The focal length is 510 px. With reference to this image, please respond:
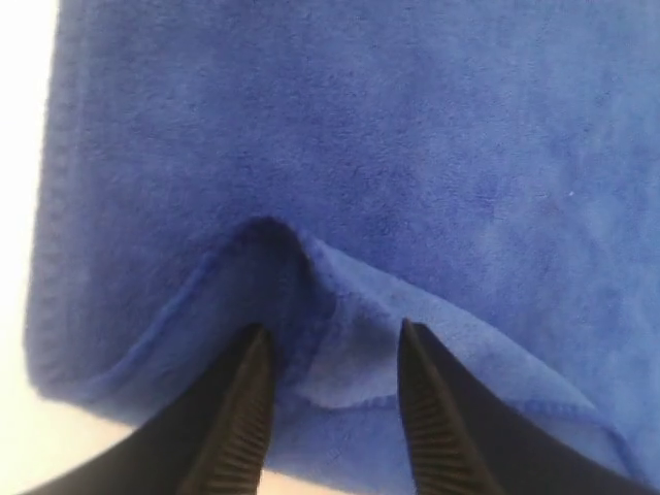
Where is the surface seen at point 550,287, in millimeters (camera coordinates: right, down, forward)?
(77, 22, 178)

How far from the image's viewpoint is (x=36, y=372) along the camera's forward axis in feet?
0.366

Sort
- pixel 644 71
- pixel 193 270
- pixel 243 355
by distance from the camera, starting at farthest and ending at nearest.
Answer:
pixel 644 71
pixel 193 270
pixel 243 355

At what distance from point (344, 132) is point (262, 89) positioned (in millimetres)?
25

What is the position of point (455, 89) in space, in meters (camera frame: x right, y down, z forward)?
(0.039, -0.042, 0.156)

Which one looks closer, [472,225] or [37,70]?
[37,70]

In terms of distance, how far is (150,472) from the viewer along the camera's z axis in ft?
0.207

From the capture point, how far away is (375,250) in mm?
145

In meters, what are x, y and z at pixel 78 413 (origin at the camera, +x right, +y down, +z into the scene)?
(-0.057, 0.043, 0.118)

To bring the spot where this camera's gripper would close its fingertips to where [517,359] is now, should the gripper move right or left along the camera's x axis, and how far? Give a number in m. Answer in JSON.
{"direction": "right", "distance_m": 0.059}

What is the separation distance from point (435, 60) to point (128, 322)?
0.365 feet

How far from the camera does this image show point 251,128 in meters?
0.128

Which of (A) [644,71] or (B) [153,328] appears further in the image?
(A) [644,71]

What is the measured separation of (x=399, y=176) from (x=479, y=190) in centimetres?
3.0

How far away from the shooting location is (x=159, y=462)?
0.065m

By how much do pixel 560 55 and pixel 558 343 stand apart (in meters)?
0.100

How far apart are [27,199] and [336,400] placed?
88 millimetres

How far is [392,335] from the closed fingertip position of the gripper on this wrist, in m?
0.022

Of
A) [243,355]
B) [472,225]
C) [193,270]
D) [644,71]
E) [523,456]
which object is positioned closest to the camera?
[523,456]

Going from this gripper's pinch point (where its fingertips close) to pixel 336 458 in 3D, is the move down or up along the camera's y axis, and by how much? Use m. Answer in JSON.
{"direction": "down", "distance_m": 0.031}

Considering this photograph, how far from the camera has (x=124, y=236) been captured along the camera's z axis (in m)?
0.115

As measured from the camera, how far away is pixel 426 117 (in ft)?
0.498

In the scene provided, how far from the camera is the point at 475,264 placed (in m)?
0.162

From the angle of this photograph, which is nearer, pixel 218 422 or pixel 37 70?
pixel 218 422

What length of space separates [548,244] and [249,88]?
0.115 m

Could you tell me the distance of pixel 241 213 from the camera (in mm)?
128

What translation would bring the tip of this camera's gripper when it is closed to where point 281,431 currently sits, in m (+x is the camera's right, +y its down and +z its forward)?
(-0.014, 0.021, 0.011)
